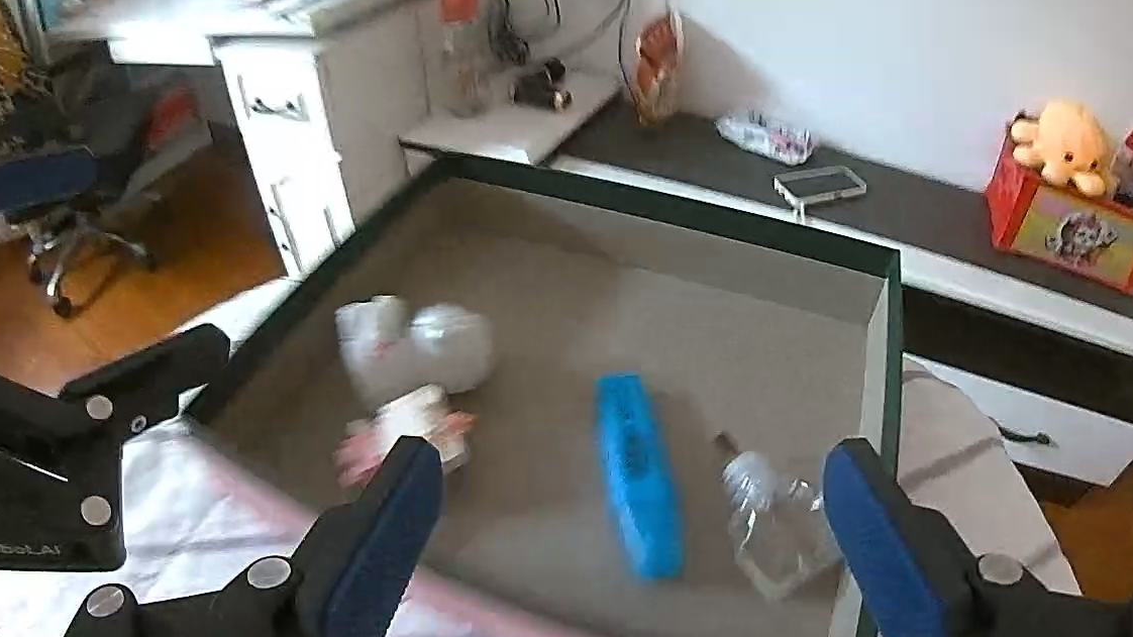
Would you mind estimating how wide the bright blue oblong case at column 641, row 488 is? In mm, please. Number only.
29
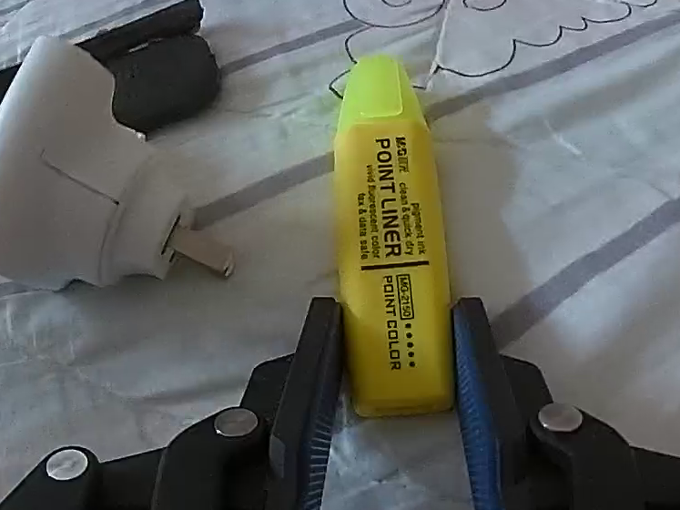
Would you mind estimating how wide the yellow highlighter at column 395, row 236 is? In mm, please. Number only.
24
